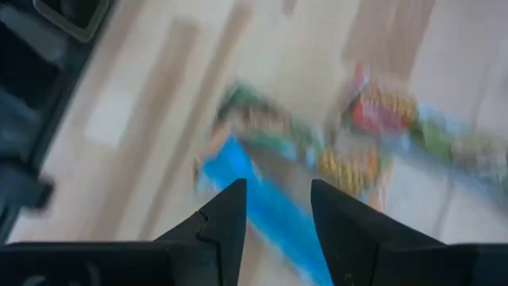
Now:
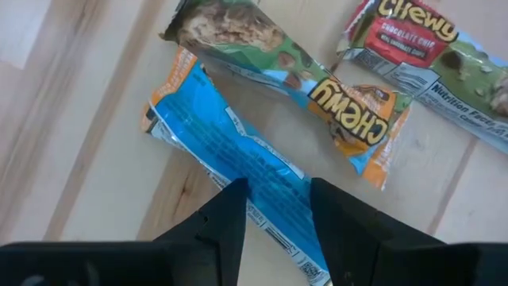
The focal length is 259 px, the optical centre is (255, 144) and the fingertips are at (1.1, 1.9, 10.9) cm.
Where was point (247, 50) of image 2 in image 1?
[268, 134]
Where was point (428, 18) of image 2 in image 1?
[395, 103]
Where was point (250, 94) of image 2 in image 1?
[273, 160]
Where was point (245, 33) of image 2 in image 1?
[266, 123]
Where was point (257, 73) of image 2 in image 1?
[276, 148]
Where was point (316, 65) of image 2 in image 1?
[317, 141]
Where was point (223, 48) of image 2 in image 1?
[252, 132]
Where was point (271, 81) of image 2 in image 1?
[287, 153]
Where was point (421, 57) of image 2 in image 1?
[394, 131]
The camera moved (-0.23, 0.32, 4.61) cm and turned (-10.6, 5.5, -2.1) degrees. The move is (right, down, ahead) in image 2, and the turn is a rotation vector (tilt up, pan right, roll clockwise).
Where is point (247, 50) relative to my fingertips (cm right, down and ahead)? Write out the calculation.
Match in image 1: (268, 134)
Lens distortion: small
With the camera's turn undone = (268, 134) rotated by (10.6, -5.5, 2.1) degrees = (244, 85)
Parallax in y = 85 - 50 = 35 px
Pixels from centre = 85 - 144 = -59 px
Depth = (focal length · move down - pixels from centre · move ahead) / parallax = (259 · 0.32 - (-59) · 4.61) / 35 = (82.88 - (-271.99)) / 35 = 354.87 / 35 = 10.1 cm
Right of the camera = (x - centre x) · depth / focal length = (247 - 255) · 10.1 / 259 = -0.3 cm
Down from the camera = (y - centre y) · depth / focal length = (50 - 144) · 10.1 / 259 = -3.7 cm
Offset = (right, down, depth) - fingertips = (-0.3, -3.7, 10.1) - (1.1, 1.9, 10.9) = (-1.4, -5.6, -0.8) cm
Between the fingers? no
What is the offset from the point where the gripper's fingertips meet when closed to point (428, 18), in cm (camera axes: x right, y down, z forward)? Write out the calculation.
Match in image 1: (395, 103)
Lens distortion: small
With the camera's turn undone = (395, 103) rotated by (10.6, -5.5, 2.1) degrees = (372, 60)
Parallax in x = 372 - 428 = -56 px
Pixels from centre = 372 - 255 = 117 px
Depth = (focal length · move right - pixels from centre · move ahead) / parallax = (259 · (-0.23) - 117 · 4.61) / (-56) = (-59.57 - 539.37) / (-56) = -598.94 / (-56) = 10.7 cm
Right of the camera = (x - centre x) · depth / focal length = (428 - 255) · 10.7 / 259 = 7.1 cm
Down from the camera = (y - centre y) · depth / focal length = (18 - 144) · 10.7 / 259 = -5.2 cm
Offset = (right, down, depth) - fingertips = (7.1, -5.2, 10.7) - (1.1, 1.9, 10.9) = (6.0, -7.1, -0.2) cm
Between the fingers? no
